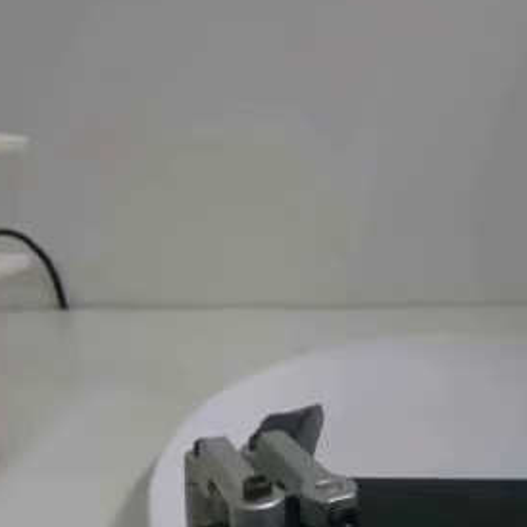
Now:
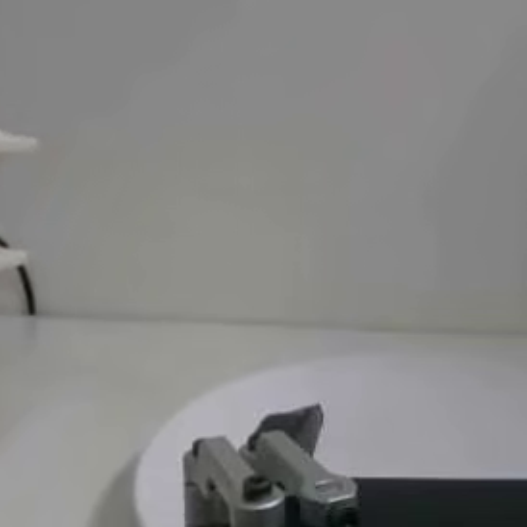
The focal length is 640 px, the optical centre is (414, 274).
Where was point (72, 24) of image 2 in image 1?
[77, 12]
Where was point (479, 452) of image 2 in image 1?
[514, 437]
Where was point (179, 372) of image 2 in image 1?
[207, 362]
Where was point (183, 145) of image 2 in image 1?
[199, 128]
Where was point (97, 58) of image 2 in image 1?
[105, 45]
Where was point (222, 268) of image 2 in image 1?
[247, 252]
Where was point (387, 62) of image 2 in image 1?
[402, 25]
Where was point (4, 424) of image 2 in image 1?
[33, 425]
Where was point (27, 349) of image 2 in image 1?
[59, 345]
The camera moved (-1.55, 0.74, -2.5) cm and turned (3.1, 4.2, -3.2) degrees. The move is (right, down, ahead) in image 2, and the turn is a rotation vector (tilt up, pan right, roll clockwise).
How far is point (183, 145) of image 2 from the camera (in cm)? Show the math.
Same point in image 1: (199, 128)
Lens distortion: small
With the camera's turn undone = (199, 128) rotated by (-3.1, -4.2, 3.2) degrees = (156, 147)
Shift in x = 156 - 183 = -27 px
Pixels from centre = 156 - 414 = -258 px
Depth = (focal length · move right - pixels from centre · move ahead) / shift = (640 · (-1.55) - (-258) · (-2.5)) / (-27) = (-992 - 645) / (-27) = -1637 / (-27) = 60.6 cm
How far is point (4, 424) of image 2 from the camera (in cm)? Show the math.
Same point in image 1: (33, 425)
Lens distortion: small
With the camera's turn undone = (33, 425) rotated by (-3.1, -4.2, 3.2) degrees = (-49, 446)
Shift in x = -49 - 4 = -53 px
Pixels from centre = -49 - 414 = -463 px
Depth = (focal length · move right - pixels from centre · move ahead) / shift = (640 · (-1.55) - (-463) · (-2.5)) / (-53) = (-992 - 1157.5) / (-53) = -2149.5 / (-53) = 40.6 cm
